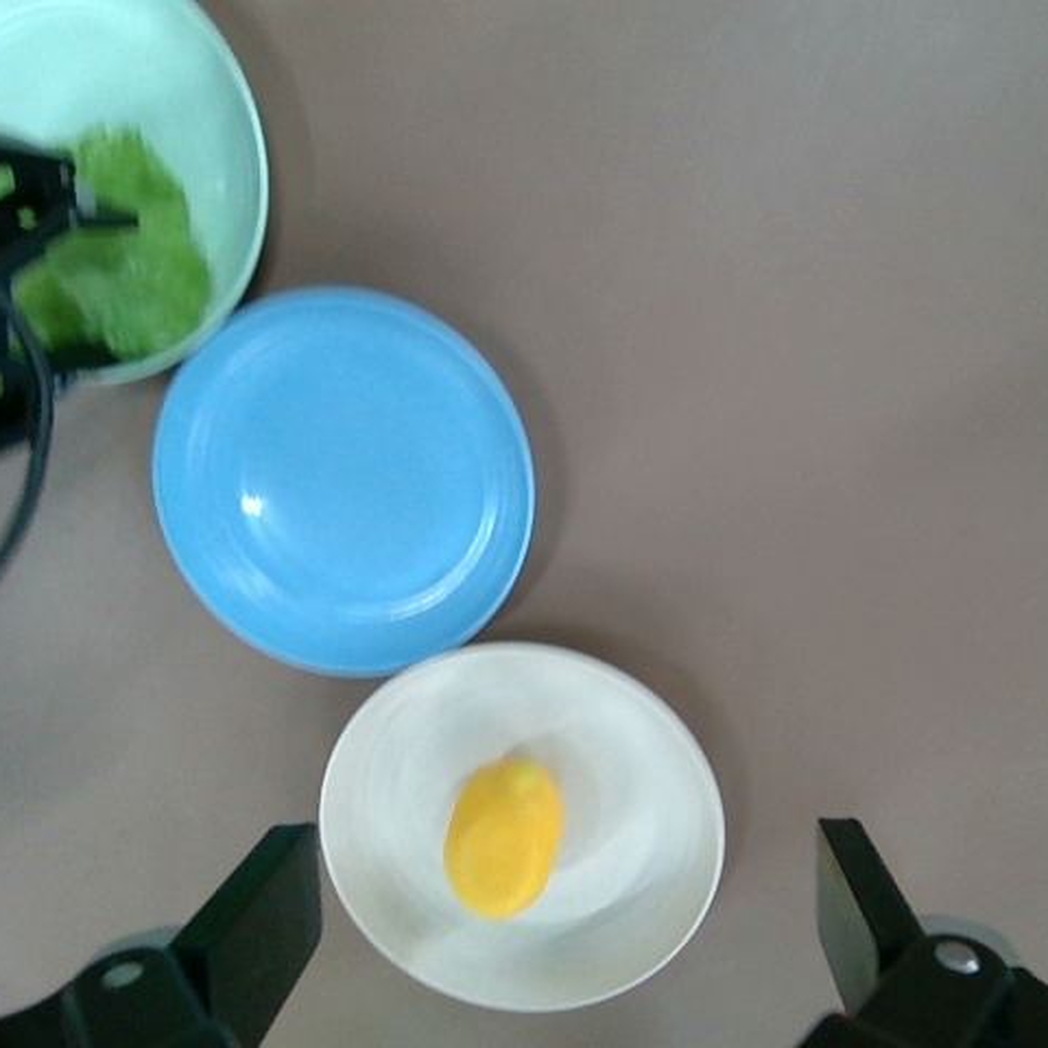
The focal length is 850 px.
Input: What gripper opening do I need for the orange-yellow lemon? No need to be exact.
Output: 59 mm.
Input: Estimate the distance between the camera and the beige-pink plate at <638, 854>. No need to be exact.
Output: 483 mm.
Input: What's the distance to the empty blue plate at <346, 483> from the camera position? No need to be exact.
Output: 441 mm.
